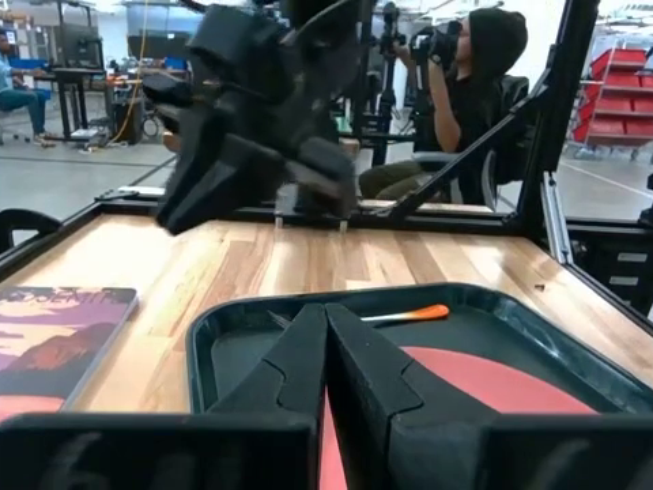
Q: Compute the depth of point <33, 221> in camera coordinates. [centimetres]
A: ~58cm
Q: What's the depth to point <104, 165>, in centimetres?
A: ~416cm
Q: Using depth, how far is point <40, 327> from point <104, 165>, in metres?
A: ~4.31m
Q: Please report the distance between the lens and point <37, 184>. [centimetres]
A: ~344cm
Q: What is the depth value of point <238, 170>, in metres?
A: ~0.29m
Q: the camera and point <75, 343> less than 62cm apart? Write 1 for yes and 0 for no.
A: 1
